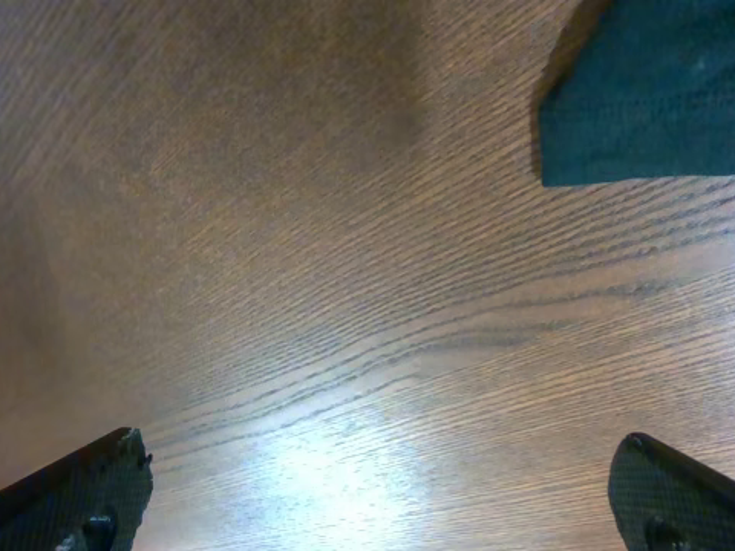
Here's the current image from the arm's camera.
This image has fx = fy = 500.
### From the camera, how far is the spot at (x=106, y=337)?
287 mm

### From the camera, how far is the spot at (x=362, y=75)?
169 mm

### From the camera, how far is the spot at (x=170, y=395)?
288 mm

